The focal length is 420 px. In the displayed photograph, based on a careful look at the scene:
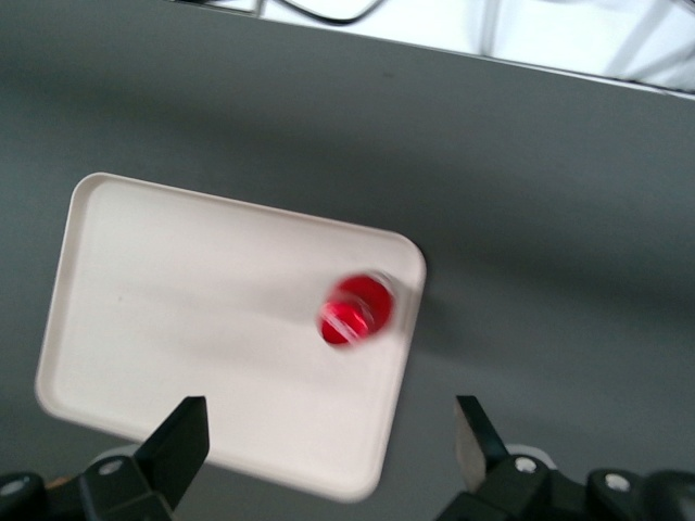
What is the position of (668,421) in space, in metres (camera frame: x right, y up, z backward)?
(0.294, -0.150, -0.386)

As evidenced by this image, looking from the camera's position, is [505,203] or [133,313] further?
[133,313]

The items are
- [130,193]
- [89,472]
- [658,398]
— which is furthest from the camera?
[130,193]

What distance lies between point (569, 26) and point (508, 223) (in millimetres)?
199

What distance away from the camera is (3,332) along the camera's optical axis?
1.514 feet

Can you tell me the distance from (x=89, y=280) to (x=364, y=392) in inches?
12.48

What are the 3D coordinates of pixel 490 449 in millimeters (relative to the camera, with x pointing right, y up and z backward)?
(35, -47, -104)

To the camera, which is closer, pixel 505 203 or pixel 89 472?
pixel 89 472

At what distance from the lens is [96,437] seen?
45.0cm

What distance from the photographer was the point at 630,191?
39.0cm

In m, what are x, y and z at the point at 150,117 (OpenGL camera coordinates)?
(-0.214, 0.152, -0.440)

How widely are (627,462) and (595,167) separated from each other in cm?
28.1

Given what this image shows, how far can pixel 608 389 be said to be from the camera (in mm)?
392

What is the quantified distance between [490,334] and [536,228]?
0.366 feet

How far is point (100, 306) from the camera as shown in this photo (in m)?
0.447

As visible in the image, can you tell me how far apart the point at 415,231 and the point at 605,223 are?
17.8cm

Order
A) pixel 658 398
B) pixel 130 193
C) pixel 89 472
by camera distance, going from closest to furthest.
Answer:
pixel 89 472
pixel 658 398
pixel 130 193

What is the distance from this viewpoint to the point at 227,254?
16.95 inches

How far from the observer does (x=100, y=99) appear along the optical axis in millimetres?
447

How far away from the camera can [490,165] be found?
1.323ft

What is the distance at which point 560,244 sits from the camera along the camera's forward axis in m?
0.397

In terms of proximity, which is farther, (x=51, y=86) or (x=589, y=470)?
(x=51, y=86)

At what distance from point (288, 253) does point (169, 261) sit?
0.128 metres
